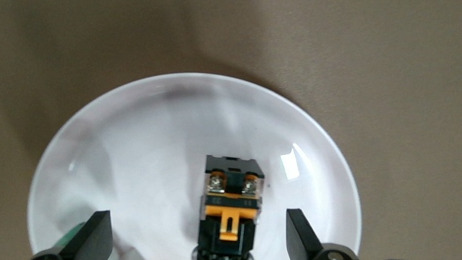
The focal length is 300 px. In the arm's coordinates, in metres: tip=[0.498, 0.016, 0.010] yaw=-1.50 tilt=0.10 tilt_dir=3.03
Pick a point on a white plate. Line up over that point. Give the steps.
White plate: pixel (128, 155)
Where the gripper would land: (198, 215)
Error right in the image ≈ -0.040 m
Error up in the image ≈ 0.031 m
Image right, in the arm's axes = (cos(yaw), sin(yaw)) = (cos(-1.50), sin(-1.50)) = (0.071, -0.997)
Image up, in the arm's axes = (-sin(yaw), cos(yaw)) = (0.997, 0.071)
Move = error right × image right + error up × image up = -0.040 × (0.071, -0.997) + 0.031 × (0.997, 0.071) = (0.028, 0.042) m
Target = tip + move = (0.498, 0.016) + (0.028, 0.042) = (0.526, 0.058) m
Length of the move = √(0.028² + 0.042²) = 0.050 m
Lined up before moving (within 0.02 m)? 0.050 ≥ 0.02, so no
